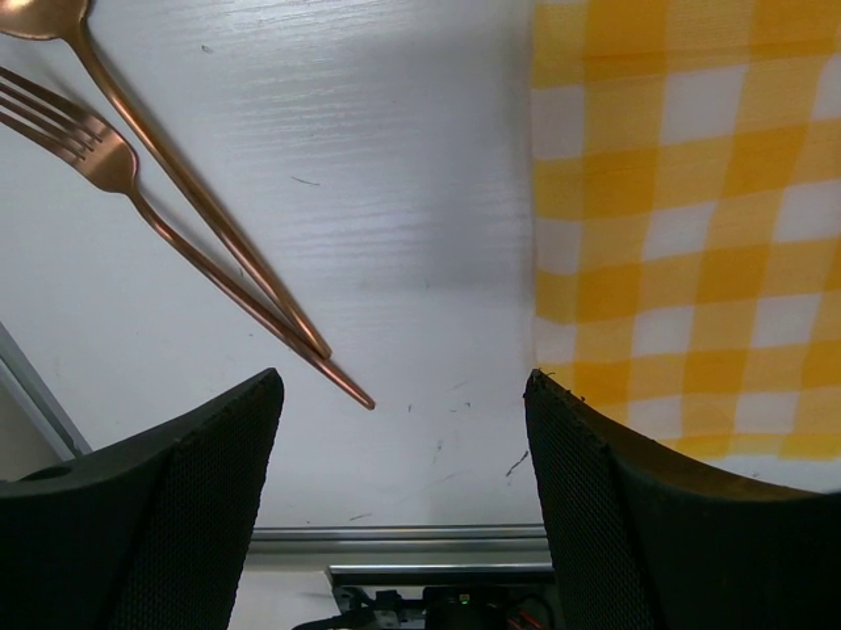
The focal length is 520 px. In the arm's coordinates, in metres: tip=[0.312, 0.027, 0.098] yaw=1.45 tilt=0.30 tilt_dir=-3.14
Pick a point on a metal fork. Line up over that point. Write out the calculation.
Metal fork: at (71, 131)
Going straight down, the gripper lands at: (415, 246)
Error right in the picture ≈ -0.133 m
Error up in the picture ≈ 0.047 m
Picture right, in the arm's axes = (cos(yaw), sin(yaw)) = (cos(1.45), sin(1.45)) = (0.121, 0.993)
Picture up, in the arm's axes = (-sin(yaw), cos(yaw)) = (-0.993, 0.121)
Move = error right · picture right + error up · picture up = -0.133 · (0.121, 0.993) + 0.047 · (-0.993, 0.121) = (-0.063, -0.126) m
New position = tip + move = (0.312, 0.027) + (-0.063, -0.126) = (0.249, -0.099) m
Length of the move = √((-0.063)² + (-0.126)²) = 0.141 m
Already lined up (within 0.02 m)? 0.141 ≥ 0.02, so no
